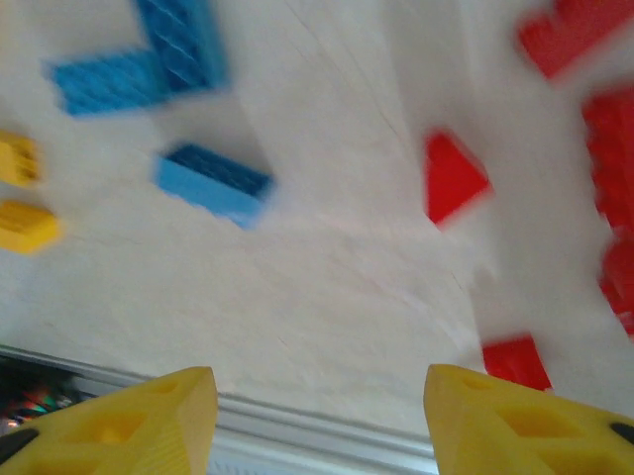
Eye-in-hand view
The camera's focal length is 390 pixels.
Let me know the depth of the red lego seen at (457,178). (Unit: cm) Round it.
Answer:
18
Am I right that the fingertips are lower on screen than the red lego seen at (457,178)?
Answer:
yes
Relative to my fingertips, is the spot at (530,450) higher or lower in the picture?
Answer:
lower
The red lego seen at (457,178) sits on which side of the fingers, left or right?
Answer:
right
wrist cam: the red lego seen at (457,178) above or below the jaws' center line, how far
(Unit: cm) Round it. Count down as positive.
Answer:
-2
